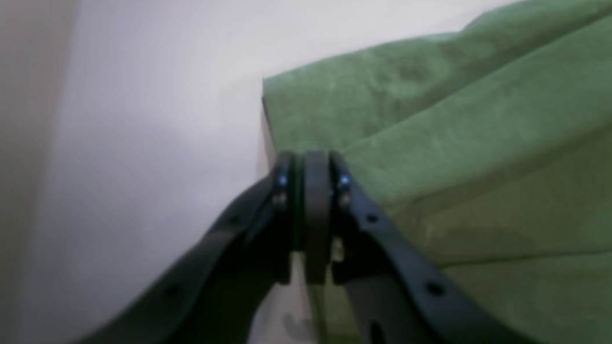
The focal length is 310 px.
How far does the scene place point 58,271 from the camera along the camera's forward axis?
212 millimetres

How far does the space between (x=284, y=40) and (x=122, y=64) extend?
0.104 m

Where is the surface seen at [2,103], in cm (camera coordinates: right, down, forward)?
(-21.1, -4.8, 21.8)

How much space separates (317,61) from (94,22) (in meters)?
0.148

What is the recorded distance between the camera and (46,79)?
0.210 metres

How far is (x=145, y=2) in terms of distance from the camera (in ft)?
0.642

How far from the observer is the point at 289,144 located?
16.6 cm

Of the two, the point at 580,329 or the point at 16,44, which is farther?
the point at 16,44

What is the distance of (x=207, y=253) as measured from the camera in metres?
0.070

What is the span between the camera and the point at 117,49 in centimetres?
19.9

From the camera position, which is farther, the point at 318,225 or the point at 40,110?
the point at 40,110

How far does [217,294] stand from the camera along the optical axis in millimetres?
64

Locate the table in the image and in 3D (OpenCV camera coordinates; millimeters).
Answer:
(162, 91), at (-88, -49, 194)

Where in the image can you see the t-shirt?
(509, 120)

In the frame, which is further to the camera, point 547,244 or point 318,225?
point 547,244

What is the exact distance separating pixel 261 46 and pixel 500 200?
0.500 ft

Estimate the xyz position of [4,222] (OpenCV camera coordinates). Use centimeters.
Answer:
(-21.4, 3.6, 21.9)

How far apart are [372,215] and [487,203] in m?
0.100

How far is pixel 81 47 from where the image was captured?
0.671 feet
